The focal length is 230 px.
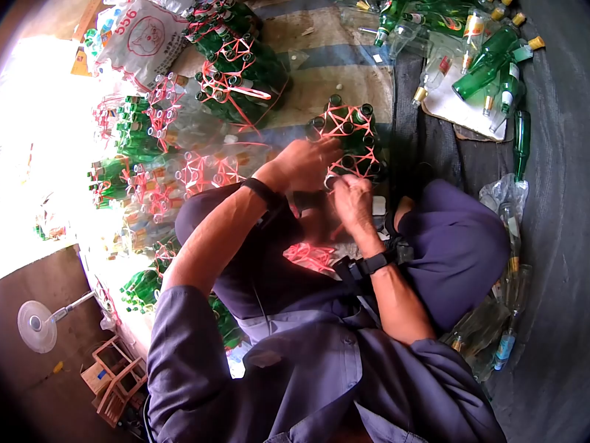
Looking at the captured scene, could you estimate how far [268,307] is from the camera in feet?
1.377

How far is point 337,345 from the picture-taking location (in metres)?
0.284

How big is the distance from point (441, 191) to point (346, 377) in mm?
460

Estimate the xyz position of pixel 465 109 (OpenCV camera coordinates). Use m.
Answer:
(0.545, -0.373, 0.517)

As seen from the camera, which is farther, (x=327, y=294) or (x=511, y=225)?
(x=511, y=225)

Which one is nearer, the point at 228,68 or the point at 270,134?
the point at 228,68

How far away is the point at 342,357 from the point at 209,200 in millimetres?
309

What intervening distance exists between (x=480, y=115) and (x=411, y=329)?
0.691m

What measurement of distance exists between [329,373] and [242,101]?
661mm

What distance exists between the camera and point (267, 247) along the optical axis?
436 millimetres

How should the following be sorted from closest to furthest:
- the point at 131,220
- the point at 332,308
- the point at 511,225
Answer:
1. the point at 332,308
2. the point at 511,225
3. the point at 131,220

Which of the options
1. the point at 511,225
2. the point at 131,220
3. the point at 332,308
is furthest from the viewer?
the point at 131,220

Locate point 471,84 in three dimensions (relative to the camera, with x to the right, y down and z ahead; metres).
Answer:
(0.536, -0.436, 0.448)

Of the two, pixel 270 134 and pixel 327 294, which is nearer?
pixel 327 294

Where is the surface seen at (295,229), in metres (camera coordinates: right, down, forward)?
(0.002, 0.021, 0.594)

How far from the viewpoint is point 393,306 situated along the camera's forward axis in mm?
315

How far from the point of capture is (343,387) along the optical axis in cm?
19.7

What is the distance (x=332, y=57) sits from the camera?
0.618 metres

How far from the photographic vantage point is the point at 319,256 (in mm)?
779

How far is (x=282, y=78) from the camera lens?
1.978 ft

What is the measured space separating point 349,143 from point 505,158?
0.574m

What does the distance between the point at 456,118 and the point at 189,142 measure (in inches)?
34.91

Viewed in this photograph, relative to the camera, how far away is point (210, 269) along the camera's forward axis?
0.287 metres
